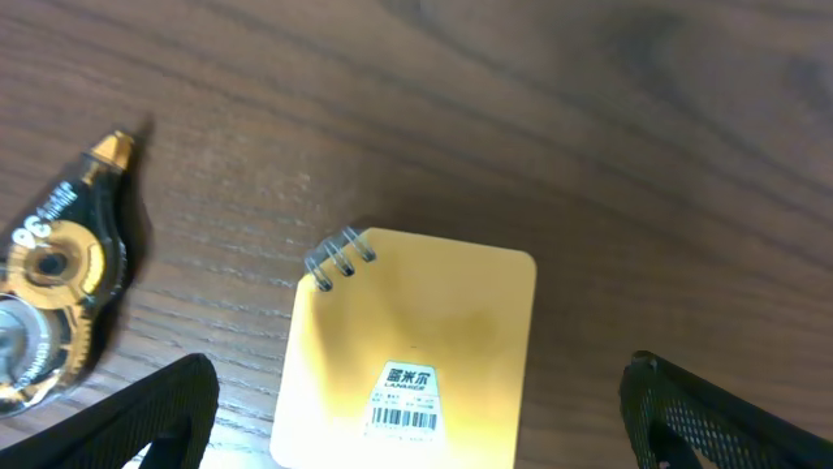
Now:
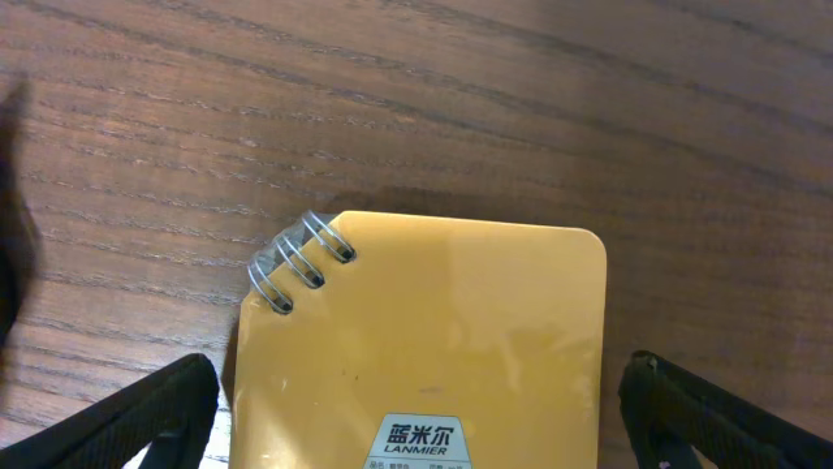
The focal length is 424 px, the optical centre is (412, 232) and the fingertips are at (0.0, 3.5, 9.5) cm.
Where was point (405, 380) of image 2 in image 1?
[401, 340]
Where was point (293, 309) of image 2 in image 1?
[332, 288]
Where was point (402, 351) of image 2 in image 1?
[401, 321]
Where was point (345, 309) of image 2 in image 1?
[366, 291]
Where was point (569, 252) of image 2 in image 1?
[512, 267]
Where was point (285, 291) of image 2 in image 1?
[328, 276]
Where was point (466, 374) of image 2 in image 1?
[441, 339]
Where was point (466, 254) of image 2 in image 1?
[447, 262]
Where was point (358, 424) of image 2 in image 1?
[368, 367]
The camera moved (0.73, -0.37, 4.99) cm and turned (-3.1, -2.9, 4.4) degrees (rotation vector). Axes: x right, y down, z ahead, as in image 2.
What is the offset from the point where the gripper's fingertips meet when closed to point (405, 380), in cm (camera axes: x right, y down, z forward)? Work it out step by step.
In image 1: (401, 340)
Lens distortion: small
Without the rotation = (401, 340) rotated by (3.1, 2.9, -4.4) degrees = (430, 316)
Parallax in y = 316 - 380 = -64 px
Pixels from centre = 316 - 232 = 84 px
Depth = (focal length * move down - pixels from centre * move ahead) / parallax = (424 * (-0.37) - 84 * 4.99) / (-64) = (-156.88 - 419.16) / (-64) = -576.04 / (-64) = 9.0 cm
Right of the camera = (x - centre x) * depth / focal length = (405 - 412) * 9.0 / 424 = -0.1 cm
Down from the camera = (y - centre y) * depth / focal length = (380 - 232) * 9.0 / 424 = 3.1 cm
From the fingertips = (right, down, depth) - fingertips = (-0.1, 3.1, 9.0) - (0.0, 3.5, 9.5) = (-0.1, -0.4, -0.5) cm
Would the fingertips close on that exact spot? yes
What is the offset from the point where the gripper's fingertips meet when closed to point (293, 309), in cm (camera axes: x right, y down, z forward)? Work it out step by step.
In image 1: (332, 288)
Lens distortion: small
Without the rotation = (332, 288) rotated by (3.1, 2.9, -4.4) degrees = (358, 270)
Parallax in x = 358 - 293 = 65 px
Pixels from centre = 358 - 412 = -54 px
Depth = (focal length * move right - pixels from centre * move ahead) / parallax = (424 * 0.73 - (-54) * 4.99) / 65 = (309.52 - (-269.46)) / 65 = 578.98 / 65 = 8.9 cm
Right of the camera = (x - centre x) * depth / focal length = (293 - 412) * 8.9 / 424 = -2.5 cm
Down from the camera = (y - centre y) * depth / focal length = (309 - 232) * 8.9 / 424 = 1.6 cm
From the fingertips = (right, down, depth) - fingertips = (-2.5, 1.6, 8.9) - (0.0, 3.5, 9.5) = (-2.5, -1.9, -0.6) cm
Would the fingertips close on that exact spot? no
